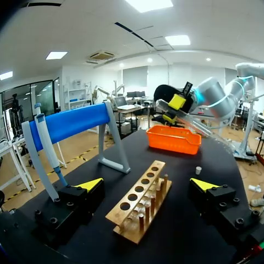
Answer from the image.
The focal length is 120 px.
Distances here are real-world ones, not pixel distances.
Can you estimate how far point <196, 66> is from point <96, 59>? Answer: around 405 centimetres
Camera-to-point <180, 64> range? Answer: around 420 centimetres
Need to know if point <191, 151> is further from the camera than point <52, 152>. Answer yes or no. Answer: yes
